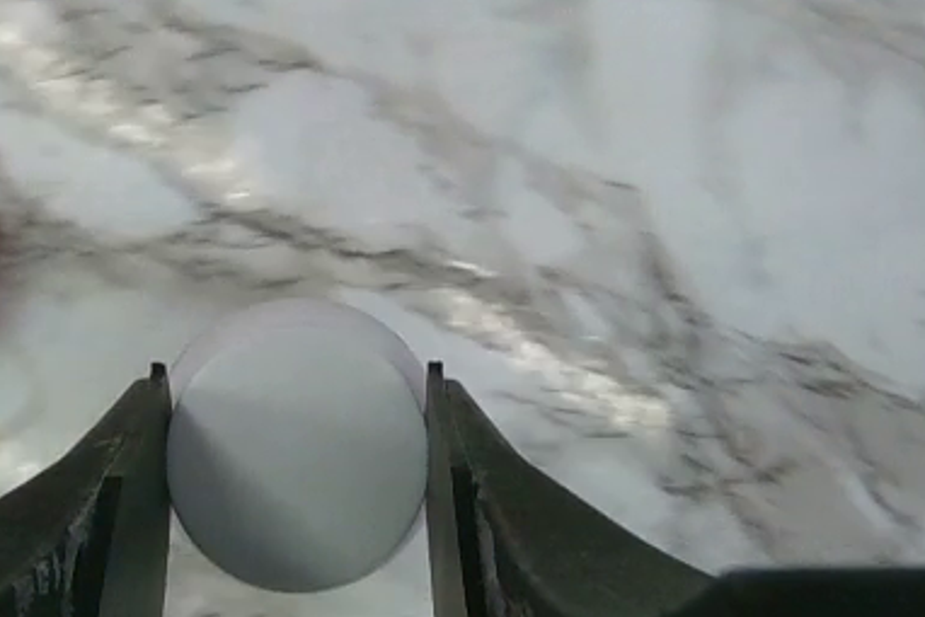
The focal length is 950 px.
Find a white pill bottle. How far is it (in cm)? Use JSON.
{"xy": [296, 443], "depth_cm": 13.7}
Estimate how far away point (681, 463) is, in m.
0.269
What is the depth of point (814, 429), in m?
0.268
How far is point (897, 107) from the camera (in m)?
0.272
